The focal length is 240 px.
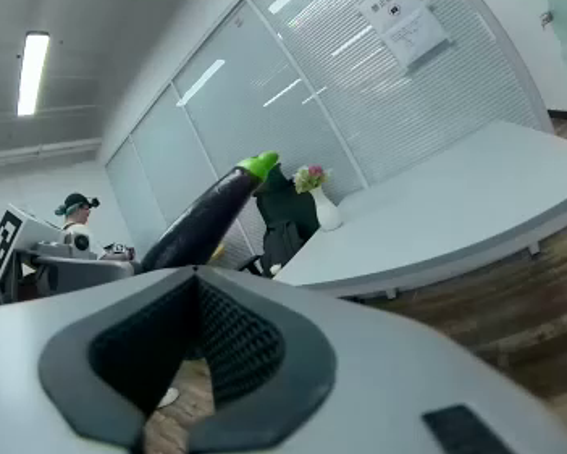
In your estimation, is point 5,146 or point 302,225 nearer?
point 302,225

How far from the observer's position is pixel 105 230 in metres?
3.141

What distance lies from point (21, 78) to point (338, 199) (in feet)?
9.855

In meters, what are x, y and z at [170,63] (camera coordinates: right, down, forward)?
(-1.064, -1.603, 1.869)

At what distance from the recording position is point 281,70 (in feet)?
5.034

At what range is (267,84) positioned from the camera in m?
1.626

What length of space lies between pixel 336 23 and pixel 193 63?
4.393 feet

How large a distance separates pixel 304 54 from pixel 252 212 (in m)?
1.339

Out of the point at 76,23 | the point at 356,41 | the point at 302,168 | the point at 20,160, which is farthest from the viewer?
the point at 20,160

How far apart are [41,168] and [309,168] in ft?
12.944

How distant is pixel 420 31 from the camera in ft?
3.629

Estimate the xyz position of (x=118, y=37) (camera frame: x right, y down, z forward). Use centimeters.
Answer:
(-203.1, -238.7, 200.7)

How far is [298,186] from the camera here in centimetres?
118.6

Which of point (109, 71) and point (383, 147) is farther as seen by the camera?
point (109, 71)

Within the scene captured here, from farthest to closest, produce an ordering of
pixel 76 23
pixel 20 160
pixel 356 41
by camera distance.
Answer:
pixel 20 160 → pixel 76 23 → pixel 356 41

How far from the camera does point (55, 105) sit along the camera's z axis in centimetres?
236.6

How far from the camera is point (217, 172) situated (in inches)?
84.76

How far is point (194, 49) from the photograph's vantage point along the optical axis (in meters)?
1.683

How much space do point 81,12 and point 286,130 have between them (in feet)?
9.024

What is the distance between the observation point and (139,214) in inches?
120.80

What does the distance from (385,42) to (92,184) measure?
412.2cm

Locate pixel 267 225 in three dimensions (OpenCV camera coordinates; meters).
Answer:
(-0.123, -0.010, 1.960)

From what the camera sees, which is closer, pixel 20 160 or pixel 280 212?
pixel 280 212
